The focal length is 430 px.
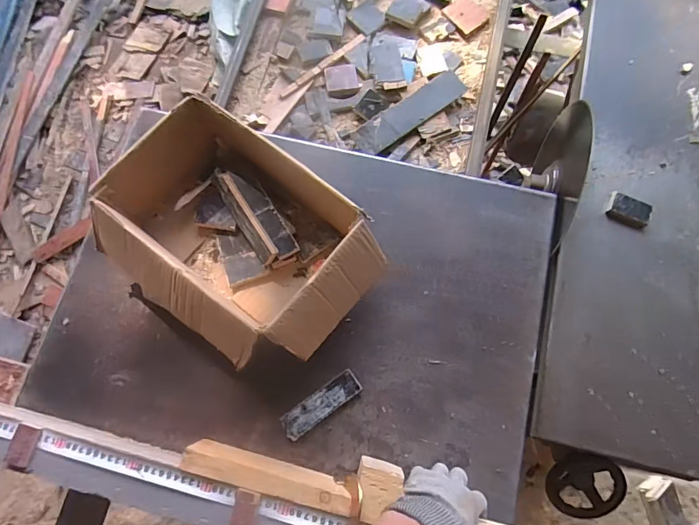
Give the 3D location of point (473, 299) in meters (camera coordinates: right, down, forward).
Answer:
(0.183, 0.054, 0.632)

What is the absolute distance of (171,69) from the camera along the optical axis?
1.53 meters

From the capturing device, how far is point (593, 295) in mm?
627

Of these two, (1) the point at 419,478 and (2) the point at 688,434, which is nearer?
(1) the point at 419,478

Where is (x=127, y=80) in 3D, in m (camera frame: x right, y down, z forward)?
(-0.785, -0.645, 1.518)

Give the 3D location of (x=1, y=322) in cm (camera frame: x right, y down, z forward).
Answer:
(-107.7, 18.4, 132.7)

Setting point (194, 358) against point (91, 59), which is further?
point (91, 59)

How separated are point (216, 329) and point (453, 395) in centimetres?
33.7

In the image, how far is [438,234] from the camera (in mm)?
658

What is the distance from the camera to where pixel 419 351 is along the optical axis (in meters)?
0.62

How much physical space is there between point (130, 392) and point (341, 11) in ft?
2.57

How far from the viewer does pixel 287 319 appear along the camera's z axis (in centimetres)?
51.2

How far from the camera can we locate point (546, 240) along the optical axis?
0.65 meters

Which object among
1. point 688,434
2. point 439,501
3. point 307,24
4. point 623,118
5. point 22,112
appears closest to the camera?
point 439,501

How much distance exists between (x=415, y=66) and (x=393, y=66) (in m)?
0.04

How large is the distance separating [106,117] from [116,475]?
1.31 m

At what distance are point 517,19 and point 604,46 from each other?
0.91 m

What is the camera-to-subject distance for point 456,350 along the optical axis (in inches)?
24.28

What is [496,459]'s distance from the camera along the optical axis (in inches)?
22.81

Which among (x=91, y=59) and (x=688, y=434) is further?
(x=91, y=59)

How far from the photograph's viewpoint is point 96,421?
0.62 m

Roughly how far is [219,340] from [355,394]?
0.20 m

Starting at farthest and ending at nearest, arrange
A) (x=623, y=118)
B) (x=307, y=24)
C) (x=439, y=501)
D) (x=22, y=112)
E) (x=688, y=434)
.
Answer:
(x=22, y=112)
(x=307, y=24)
(x=623, y=118)
(x=688, y=434)
(x=439, y=501)
